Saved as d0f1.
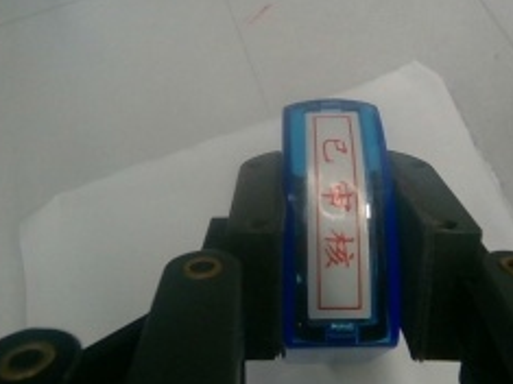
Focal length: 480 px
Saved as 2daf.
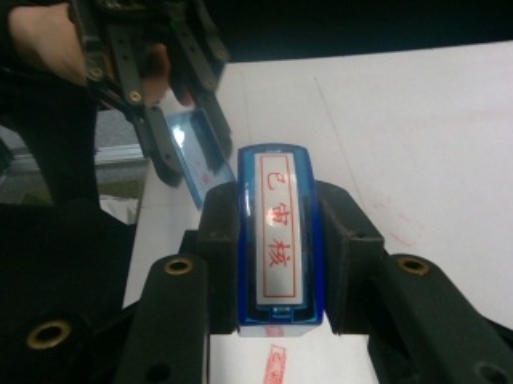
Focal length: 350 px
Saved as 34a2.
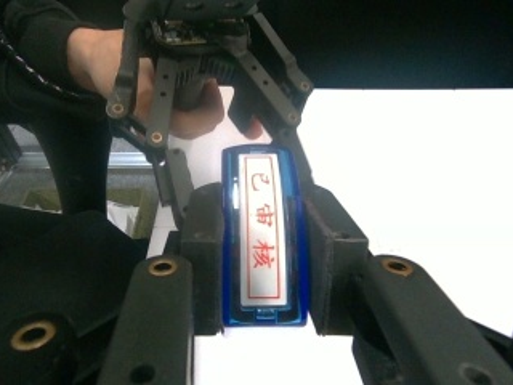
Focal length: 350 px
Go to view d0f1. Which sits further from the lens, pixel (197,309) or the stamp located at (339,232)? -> The stamp located at (339,232).
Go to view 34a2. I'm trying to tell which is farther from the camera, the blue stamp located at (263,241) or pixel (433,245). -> Pixel (433,245).
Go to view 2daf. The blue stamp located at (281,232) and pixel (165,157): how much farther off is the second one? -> About 8.3 cm.
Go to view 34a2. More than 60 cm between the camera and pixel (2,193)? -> Yes.
